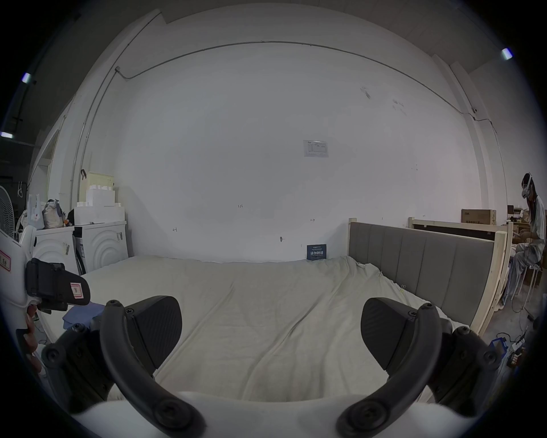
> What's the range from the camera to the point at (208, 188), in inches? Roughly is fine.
52 inches
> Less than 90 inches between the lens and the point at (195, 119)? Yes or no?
Yes
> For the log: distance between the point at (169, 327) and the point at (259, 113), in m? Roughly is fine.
1.62 meters
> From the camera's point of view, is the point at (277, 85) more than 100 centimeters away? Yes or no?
Yes
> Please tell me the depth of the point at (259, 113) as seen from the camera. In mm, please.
1299 millimeters
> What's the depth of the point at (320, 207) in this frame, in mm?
1351 millimeters
